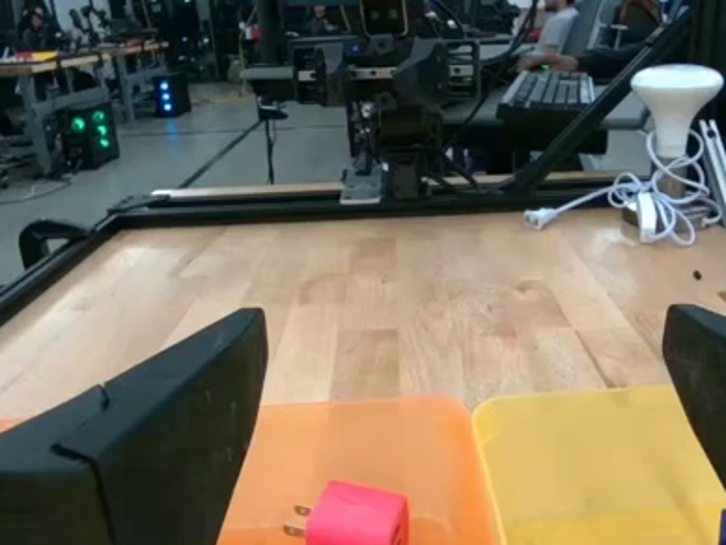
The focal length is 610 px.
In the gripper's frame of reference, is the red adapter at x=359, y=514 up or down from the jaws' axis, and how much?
down: 15.8 cm

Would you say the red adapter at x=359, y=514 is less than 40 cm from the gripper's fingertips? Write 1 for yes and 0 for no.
1

